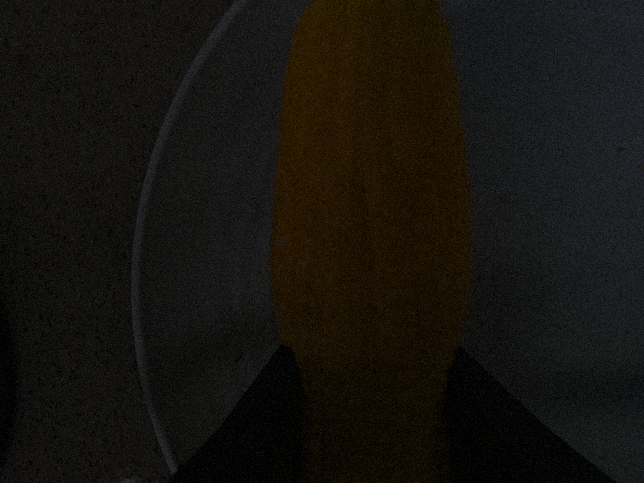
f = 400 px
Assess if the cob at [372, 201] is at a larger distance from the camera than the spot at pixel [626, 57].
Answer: no
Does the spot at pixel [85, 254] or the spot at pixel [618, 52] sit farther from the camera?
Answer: the spot at pixel [85, 254]
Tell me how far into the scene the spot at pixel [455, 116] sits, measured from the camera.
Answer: 3.1in
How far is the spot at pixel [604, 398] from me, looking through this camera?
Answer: 4.4in
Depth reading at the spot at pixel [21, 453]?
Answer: 5.9in
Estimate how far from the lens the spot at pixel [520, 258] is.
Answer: 4.4in
